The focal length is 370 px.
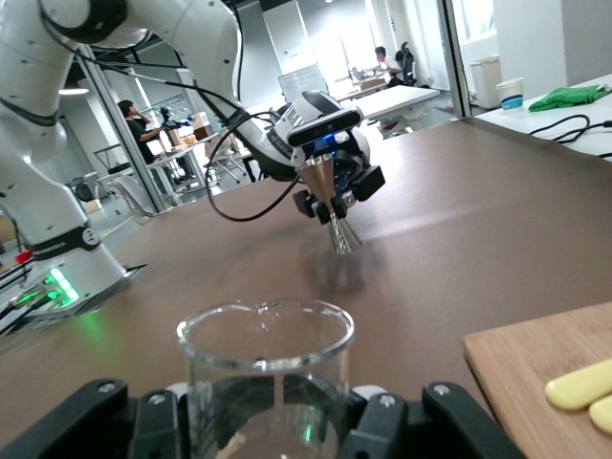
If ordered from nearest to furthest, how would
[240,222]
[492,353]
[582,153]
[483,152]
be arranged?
[492,353] → [582,153] → [483,152] → [240,222]

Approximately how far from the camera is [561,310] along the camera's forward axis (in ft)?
1.099

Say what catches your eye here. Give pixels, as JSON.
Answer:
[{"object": "beaker", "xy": [266, 369]}]

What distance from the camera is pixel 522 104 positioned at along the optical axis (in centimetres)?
110.8

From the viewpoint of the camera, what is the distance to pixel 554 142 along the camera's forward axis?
744mm

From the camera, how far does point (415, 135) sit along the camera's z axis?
4.042 feet

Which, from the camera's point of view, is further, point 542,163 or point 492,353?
point 542,163

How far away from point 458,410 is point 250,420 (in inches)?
2.32

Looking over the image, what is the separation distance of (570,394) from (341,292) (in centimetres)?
28.2

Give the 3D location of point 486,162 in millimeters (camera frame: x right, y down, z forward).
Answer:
(371, -144, 769)

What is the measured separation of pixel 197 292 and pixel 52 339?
0.906ft

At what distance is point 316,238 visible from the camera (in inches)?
27.07

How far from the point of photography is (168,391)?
0.376ft

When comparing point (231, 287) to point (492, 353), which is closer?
point (492, 353)

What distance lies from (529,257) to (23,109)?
83.5 cm

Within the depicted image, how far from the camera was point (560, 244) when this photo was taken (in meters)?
0.426

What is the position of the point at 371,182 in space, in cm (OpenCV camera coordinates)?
(8.0, -6.2, 47.1)

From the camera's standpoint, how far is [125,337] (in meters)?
0.568
